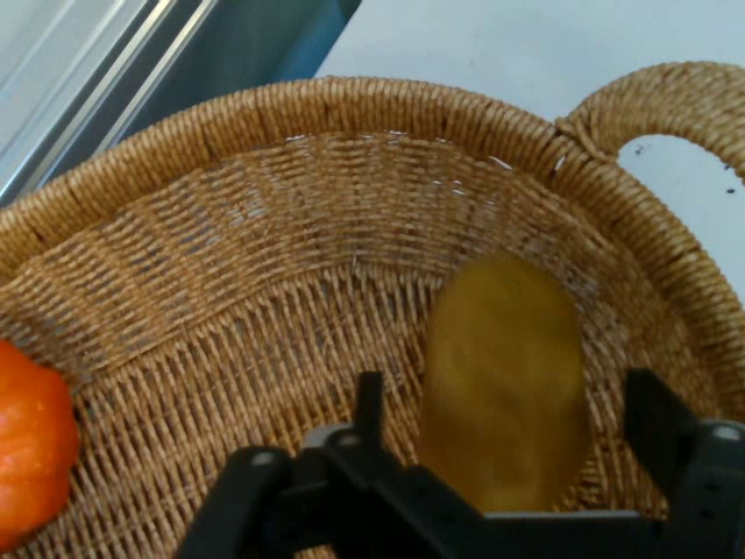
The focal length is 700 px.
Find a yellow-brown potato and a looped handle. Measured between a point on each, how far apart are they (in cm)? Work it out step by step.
Yellow-brown potato: at (503, 377), depth: about 24.7 cm
Looped handle: at (658, 111), depth: about 19.5 cm
Difference in the image plane: about 8.7 cm
Depth difference = 24.7 - 19.5 = 5.2 cm
Total distance = sqrt(difference in the image plane^2 + depth difference^2) = sqrt(8.7^2 + 5.2^2) = 10.1 cm
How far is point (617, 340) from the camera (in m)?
0.253
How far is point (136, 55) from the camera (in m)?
0.425
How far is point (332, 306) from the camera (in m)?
0.292
